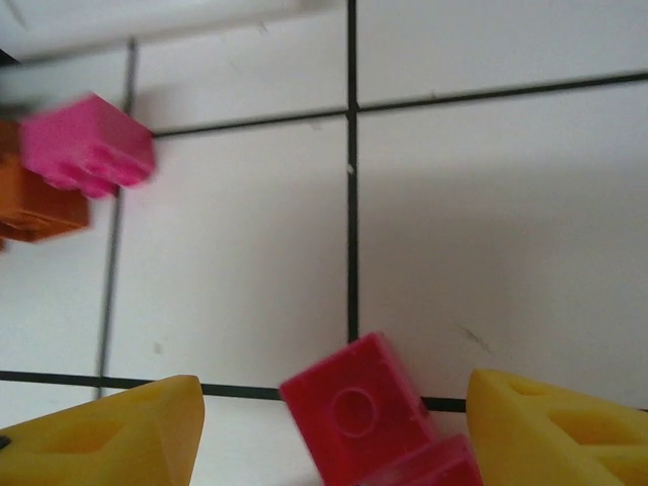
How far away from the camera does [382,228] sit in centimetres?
13.5

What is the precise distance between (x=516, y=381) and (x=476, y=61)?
10.7 centimetres

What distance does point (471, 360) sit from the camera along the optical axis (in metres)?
0.12

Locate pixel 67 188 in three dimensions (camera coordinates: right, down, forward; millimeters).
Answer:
(-99, -23, 153)

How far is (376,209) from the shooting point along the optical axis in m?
0.14

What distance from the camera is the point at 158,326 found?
0.496ft

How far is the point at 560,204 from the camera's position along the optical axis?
0.400 feet

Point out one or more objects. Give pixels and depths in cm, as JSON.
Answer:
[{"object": "magenta brick", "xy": [354, 410], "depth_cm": 11.5}]

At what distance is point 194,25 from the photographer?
146 millimetres

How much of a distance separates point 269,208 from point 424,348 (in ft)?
0.24

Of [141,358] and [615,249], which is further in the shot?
[141,358]

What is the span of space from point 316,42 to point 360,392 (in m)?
0.13

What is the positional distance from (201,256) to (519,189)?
4.46 inches

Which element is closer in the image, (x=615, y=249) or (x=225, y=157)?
(x=615, y=249)

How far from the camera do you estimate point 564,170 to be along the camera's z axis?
12.3cm

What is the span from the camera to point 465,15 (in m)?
0.14

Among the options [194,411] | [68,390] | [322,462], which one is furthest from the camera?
[68,390]

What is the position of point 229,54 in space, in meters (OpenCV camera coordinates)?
(-0.039, -0.079, 0.164)
